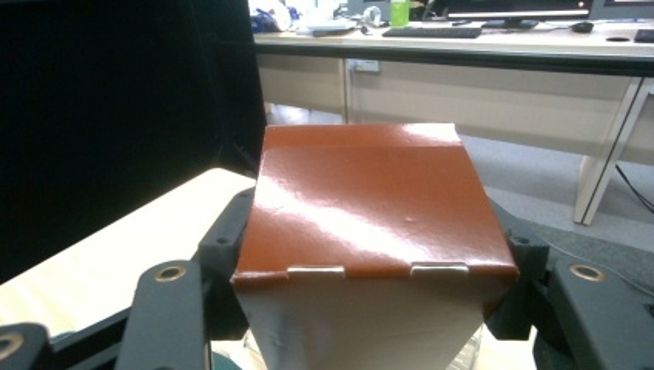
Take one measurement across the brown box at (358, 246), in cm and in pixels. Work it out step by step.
Actual span: about 5.1 cm
Edge pixels: (242, 246), (508, 246)
Span in pixels = 508 - 242 = 266 px
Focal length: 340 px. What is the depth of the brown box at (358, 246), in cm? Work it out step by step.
Depth = focal length * actual span / span in pixels = 340 * 5.1 / 266 = 6.5 cm
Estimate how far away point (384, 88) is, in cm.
166.5
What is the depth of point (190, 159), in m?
1.634
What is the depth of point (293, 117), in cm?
284.7
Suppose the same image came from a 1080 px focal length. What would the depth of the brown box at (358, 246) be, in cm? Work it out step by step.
Depth = focal length * actual span / span in pixels = 1080 * 5.1 / 266 = 20.7 cm
